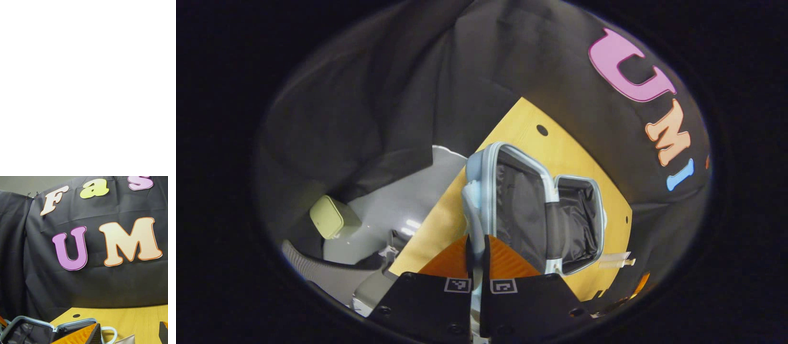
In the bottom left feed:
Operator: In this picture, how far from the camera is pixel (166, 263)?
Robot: 58.7 cm
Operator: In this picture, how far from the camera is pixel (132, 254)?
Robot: 69.0 cm
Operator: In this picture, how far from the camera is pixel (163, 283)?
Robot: 59.5 cm
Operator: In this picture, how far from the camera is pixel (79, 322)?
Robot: 55.5 cm
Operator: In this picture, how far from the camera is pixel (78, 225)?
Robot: 87.1 cm
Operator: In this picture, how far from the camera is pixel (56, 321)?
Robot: 73.2 cm
